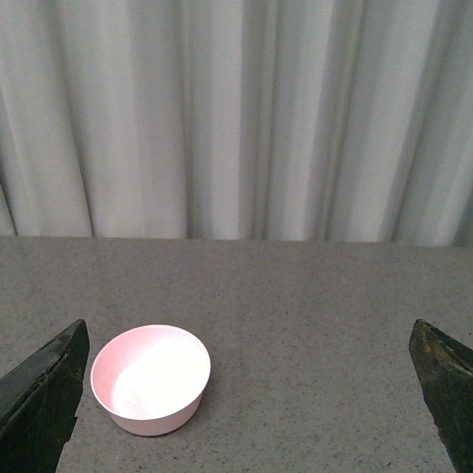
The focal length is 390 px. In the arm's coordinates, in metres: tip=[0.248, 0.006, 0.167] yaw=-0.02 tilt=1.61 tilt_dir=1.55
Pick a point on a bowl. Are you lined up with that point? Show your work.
Bowl: at (161, 419)
Spot straight below the gripper: below the picture
Gap right in the picture: about -0.058 m
Gap up in the picture: about 0.163 m
Picture right, in the arm's axes = (cos(yaw), sin(yaw)) = (cos(-0.02), sin(-0.02)) = (1.000, -0.020)
Picture up, in the arm's axes = (-sin(yaw), cos(yaw)) = (0.020, 1.000)
Move = gap right * picture right + gap up * picture up = -0.058 * (1.000, -0.020) + 0.163 * (0.020, 1.000) = (-0.055, 0.164) m
Target = tip + move = (0.248, 0.006) + (-0.055, 0.164) = (0.193, 0.170) m
Distance to move = sqrt((-0.055)^2 + 0.164^2) = 0.173 m
Lined up (within 0.02 m)? 0.173 >= 0.02, so no
